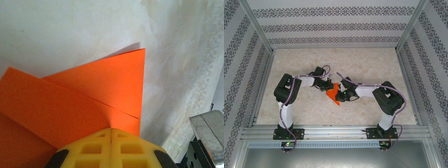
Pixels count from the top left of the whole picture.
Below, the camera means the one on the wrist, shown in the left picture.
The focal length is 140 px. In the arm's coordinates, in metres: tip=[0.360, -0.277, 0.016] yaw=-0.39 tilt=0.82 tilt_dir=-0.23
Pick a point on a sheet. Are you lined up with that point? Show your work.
Sheet: pixel (87, 94)
Where the gripper would land, going straight down: (109, 134)
Offset right in the image ≈ -0.017 m
Offset up in the image ≈ 0.036 m
Image right, in the arm's axes = (cos(yaw), sin(yaw)) = (cos(-0.39), sin(-0.39)) = (0.925, -0.380)
Image up, in the arm's axes = (-sin(yaw), cos(yaw)) = (0.380, 0.925)
Move = offset right * image right + offset up * image up = -0.017 * (0.925, -0.380) + 0.036 * (0.380, 0.925) = (-0.002, 0.040) m
Target = tip + move = (0.360, -0.277) + (-0.002, 0.040) = (0.358, -0.237) m
Length of the move = sqrt((-0.002)^2 + 0.040^2) = 0.040 m
Lined up (within 0.02 m)? 0.040 >= 0.02, so no
